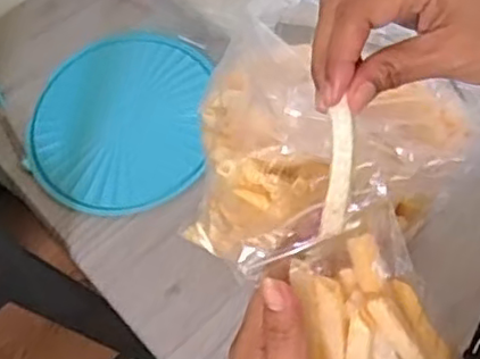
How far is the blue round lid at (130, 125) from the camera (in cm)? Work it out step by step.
Endpoints: (28, 126), (201, 126)
Real size ~ 18.1 cm
Size in the image = 201 - 28 = 173 px
Focal length ~ 700 px
Depth = focal length * real size / size in the image = 700 * 18.1 / 173 = 73.2 cm
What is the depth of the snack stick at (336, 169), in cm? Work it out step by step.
Endpoints: (343, 100), (333, 236)
Real size ~ 6.6 cm
Size in the image = sqrt((343 - 333)**2 + (236 - 100)**2) = 136 px
Depth = focal length * real size / size in the image = 700 * 6.6 / 136 = 34.0 cm
